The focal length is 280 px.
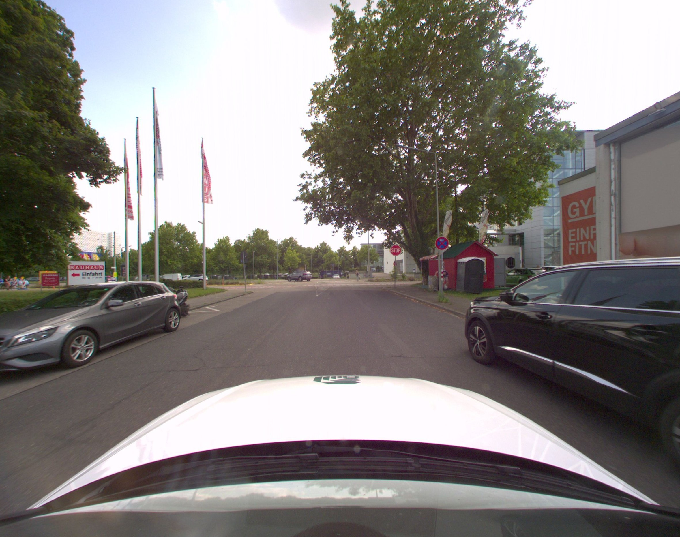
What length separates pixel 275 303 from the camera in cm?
1336

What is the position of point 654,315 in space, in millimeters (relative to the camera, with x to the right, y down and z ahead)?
(2545, 376, 2335)

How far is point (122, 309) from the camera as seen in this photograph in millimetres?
5696

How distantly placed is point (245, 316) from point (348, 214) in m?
19.3

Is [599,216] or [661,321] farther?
[599,216]

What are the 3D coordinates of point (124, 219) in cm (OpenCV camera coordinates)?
(-1688, -377, 2149)

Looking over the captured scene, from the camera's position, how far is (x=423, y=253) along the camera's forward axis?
2386cm

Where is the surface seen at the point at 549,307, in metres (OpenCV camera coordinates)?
(2.45, 0.45, 3.35)

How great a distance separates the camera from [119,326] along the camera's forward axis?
564 centimetres

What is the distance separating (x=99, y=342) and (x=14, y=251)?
20.5 meters

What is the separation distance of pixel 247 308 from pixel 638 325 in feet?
38.3

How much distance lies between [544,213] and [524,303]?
6386cm

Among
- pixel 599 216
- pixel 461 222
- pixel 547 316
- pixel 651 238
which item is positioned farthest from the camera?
pixel 461 222

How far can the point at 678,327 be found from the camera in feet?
6.94

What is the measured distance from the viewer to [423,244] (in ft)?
78.8

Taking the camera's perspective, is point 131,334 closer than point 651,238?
Yes

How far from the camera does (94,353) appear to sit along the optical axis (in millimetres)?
5018

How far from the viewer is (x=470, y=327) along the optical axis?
499 cm

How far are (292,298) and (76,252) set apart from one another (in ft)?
53.7

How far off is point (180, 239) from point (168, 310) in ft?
251

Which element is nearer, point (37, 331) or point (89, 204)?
point (37, 331)

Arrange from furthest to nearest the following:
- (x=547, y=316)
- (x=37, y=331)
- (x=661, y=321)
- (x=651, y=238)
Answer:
1. (x=651, y=238)
2. (x=37, y=331)
3. (x=547, y=316)
4. (x=661, y=321)

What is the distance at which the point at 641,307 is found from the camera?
95.4 inches
